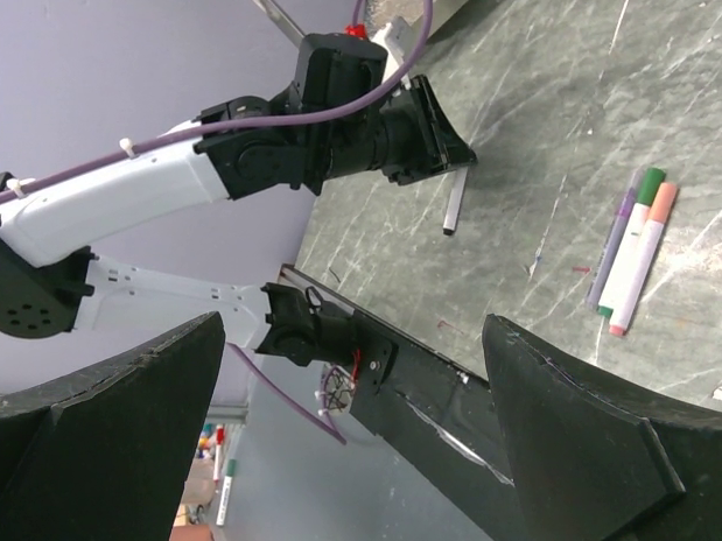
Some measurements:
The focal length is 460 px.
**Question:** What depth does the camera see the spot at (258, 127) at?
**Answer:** Its depth is about 38 cm.

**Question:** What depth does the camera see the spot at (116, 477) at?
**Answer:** Its depth is about 9 cm.

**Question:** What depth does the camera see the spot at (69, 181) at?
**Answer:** Its depth is about 38 cm.

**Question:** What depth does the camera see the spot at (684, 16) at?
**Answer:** Its depth is about 37 cm.

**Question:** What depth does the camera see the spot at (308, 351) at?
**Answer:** Its depth is about 57 cm.

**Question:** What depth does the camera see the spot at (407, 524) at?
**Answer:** Its depth is about 49 cm.

